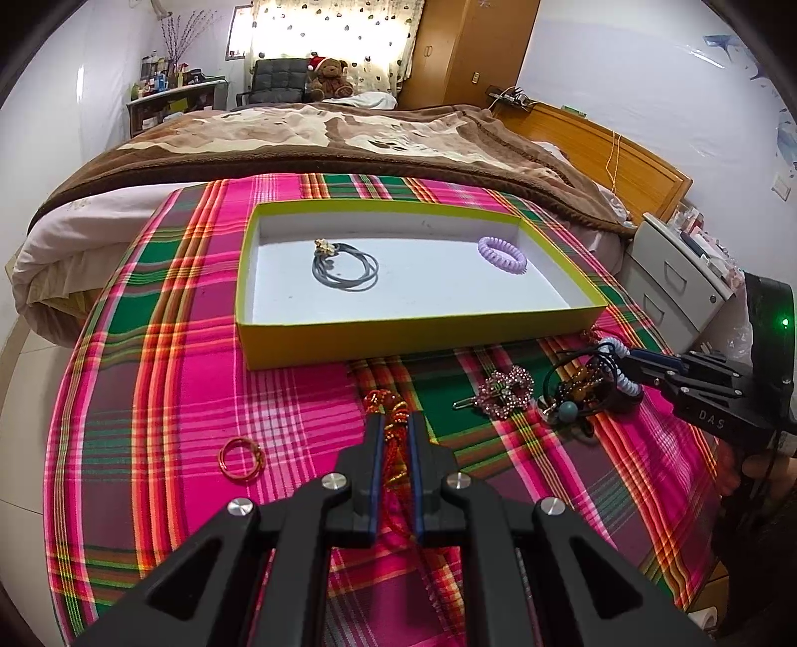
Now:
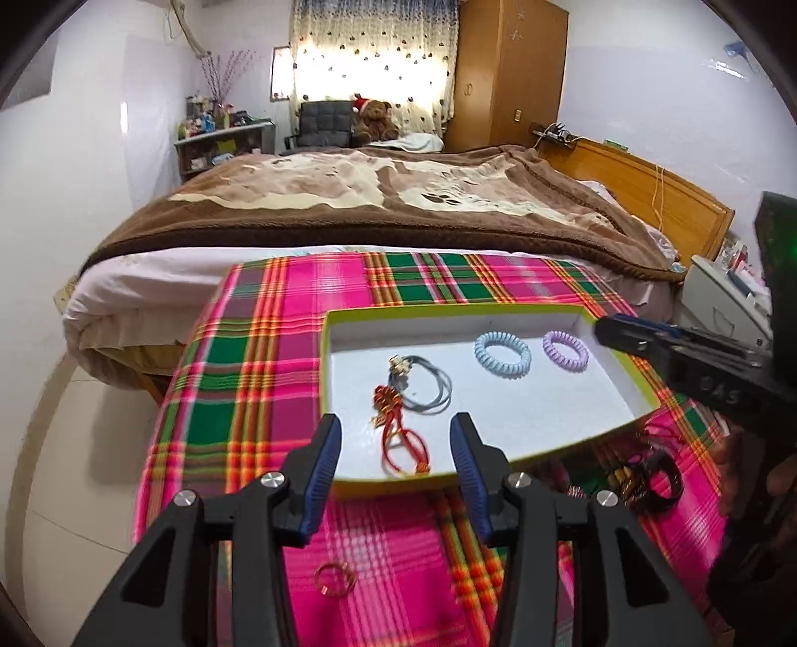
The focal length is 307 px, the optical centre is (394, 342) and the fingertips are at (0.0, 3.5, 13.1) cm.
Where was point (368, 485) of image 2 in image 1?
[276, 331]
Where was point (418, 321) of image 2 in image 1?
[347, 215]
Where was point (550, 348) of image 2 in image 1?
[486, 251]
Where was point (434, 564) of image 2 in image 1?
[355, 441]
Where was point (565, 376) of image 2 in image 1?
[500, 273]
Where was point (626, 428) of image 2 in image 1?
[571, 325]
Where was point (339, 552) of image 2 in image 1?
[248, 427]
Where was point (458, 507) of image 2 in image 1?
[382, 379]
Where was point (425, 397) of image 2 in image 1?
[350, 276]
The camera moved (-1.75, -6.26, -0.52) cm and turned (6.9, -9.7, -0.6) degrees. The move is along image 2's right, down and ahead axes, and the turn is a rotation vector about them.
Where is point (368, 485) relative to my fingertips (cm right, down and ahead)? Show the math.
Same point in image 1: (276, 331)
Lens distortion: too large to triangulate
Estimated depth ≈ 15.0 cm
Right of the camera ≈ -1.4 cm
Down from the camera ≈ 7.6 cm
Offset = (right, down, depth) - fingertips = (-1.4, 7.6, 15.0) - (0.0, 3.5, 13.1) = (-1.4, 4.1, 1.9) cm
Between the fingers? no
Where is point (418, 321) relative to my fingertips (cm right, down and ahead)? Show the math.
Same point in image 1: (347, 215)
Lens distortion: too large to triangulate
Estimated depth ≈ 27.6 cm
Right of the camera = (x - centre x) * depth / focal length = (418 - 394) * 27.6 / 307 = 2.2 cm
Down from the camera = (y - centre y) * depth / focal length = (321 - 342) * 27.6 / 307 = -1.9 cm
Offset = (right, down, depth) - fingertips = (2.2, -1.9, 27.6) - (0.0, 3.5, 13.1) = (2.2, -5.4, 14.5) cm
Between the fingers? no
